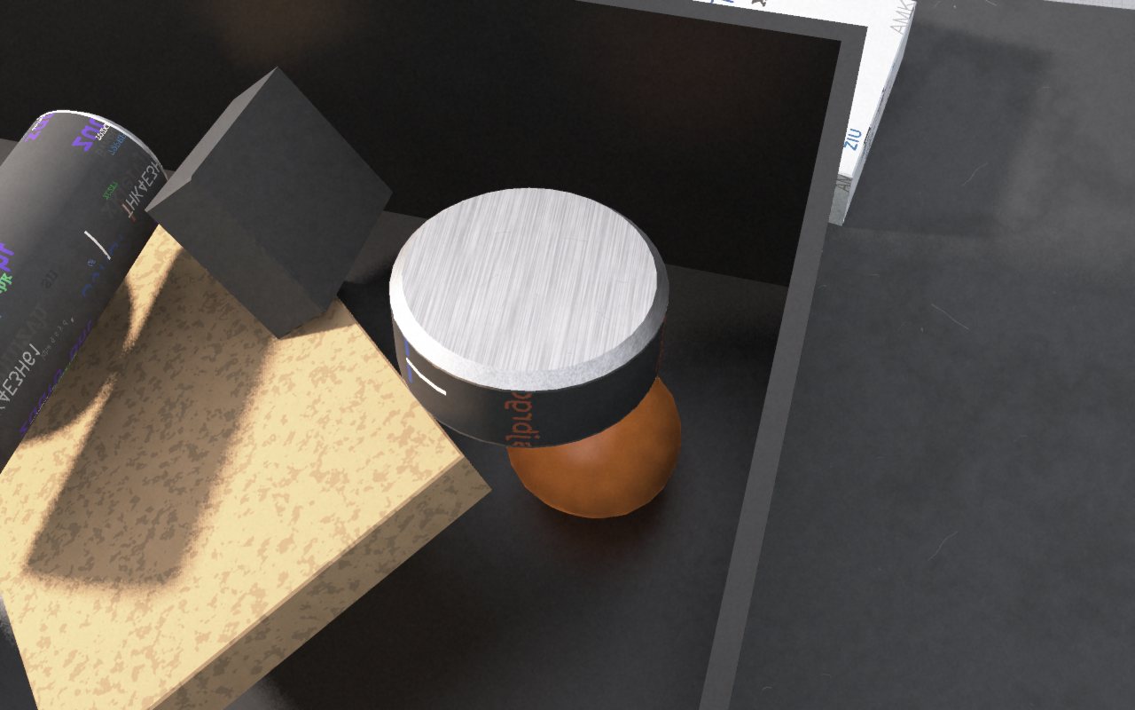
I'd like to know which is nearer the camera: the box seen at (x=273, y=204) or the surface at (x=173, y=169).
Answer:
box seen at (x=273, y=204)
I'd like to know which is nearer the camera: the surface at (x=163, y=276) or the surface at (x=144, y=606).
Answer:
surface at (x=144, y=606)
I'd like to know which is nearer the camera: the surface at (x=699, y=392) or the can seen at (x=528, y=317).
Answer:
can seen at (x=528, y=317)
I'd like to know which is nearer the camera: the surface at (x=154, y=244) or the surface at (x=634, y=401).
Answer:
surface at (x=634, y=401)
